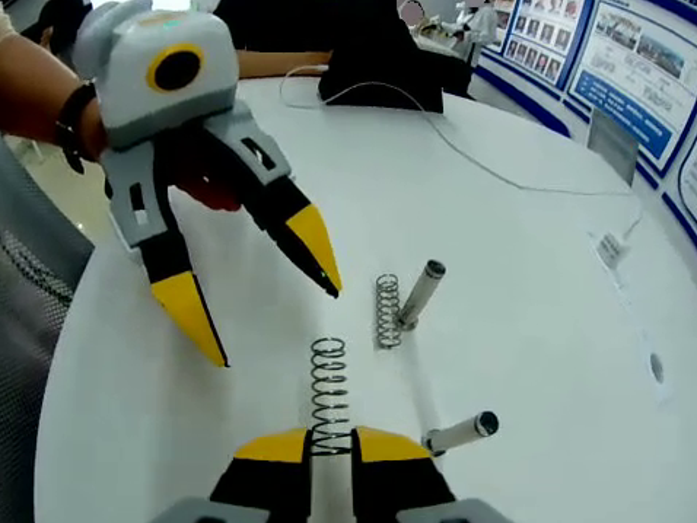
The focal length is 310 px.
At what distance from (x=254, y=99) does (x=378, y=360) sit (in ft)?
1.474

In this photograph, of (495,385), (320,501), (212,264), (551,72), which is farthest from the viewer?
(551,72)

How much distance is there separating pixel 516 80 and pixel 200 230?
3511 mm

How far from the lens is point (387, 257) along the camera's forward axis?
0.244m

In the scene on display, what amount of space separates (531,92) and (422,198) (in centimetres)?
312.7

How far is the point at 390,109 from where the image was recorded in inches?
18.82

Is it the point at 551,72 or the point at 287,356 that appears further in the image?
the point at 551,72

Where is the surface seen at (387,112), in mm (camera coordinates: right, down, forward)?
(65, -246, 463)

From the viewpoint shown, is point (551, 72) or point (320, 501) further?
point (551, 72)

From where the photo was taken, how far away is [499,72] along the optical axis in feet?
8.921

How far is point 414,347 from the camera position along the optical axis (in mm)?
194

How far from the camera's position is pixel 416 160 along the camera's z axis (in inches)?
14.25

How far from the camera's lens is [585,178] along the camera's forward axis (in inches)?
20.23

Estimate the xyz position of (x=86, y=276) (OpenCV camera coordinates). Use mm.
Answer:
(-211, 7, 183)

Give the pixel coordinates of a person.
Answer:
(356,5)

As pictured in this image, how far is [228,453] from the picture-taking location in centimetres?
13.1

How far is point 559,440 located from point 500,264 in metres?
0.165

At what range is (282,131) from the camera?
36.5cm
